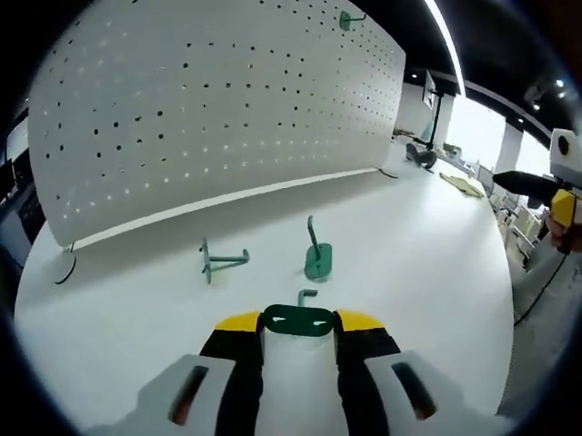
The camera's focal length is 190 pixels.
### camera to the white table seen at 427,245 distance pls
roughly 8.8 in

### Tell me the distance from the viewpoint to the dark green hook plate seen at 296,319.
roughly 4.1 in

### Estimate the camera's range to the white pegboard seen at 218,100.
roughly 6.8 in

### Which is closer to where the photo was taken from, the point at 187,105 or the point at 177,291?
the point at 177,291

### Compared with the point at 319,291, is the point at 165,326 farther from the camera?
no

